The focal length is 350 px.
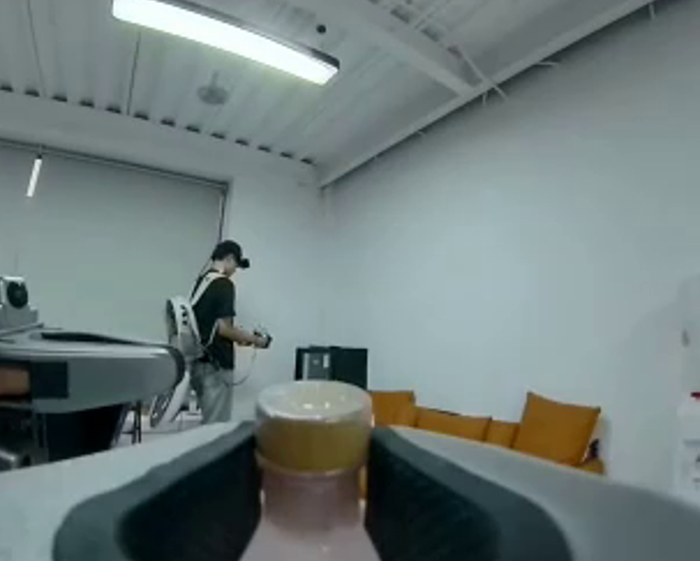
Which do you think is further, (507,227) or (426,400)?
(426,400)

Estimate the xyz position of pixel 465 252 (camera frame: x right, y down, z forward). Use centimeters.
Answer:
(82.8, -19.2, 245.7)

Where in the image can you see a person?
(216,328)

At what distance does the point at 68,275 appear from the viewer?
2.503 meters

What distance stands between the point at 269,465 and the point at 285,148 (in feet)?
12.268

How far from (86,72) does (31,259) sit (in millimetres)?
1699

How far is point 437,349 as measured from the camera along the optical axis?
255.8 centimetres

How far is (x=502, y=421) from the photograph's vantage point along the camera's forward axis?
194.9 centimetres

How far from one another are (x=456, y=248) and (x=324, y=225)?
5.978 ft

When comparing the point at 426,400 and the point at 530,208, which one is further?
the point at 426,400

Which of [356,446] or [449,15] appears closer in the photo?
[356,446]

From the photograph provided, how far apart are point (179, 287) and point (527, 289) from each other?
293.3cm

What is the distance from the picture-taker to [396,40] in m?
1.805

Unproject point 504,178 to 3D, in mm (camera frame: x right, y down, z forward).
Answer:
(1053, -668, 2225)

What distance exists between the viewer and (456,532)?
0.228 feet

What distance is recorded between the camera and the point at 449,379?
2.439 m

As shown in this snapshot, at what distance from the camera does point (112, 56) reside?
1888 millimetres

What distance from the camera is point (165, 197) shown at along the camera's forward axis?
3.083 metres
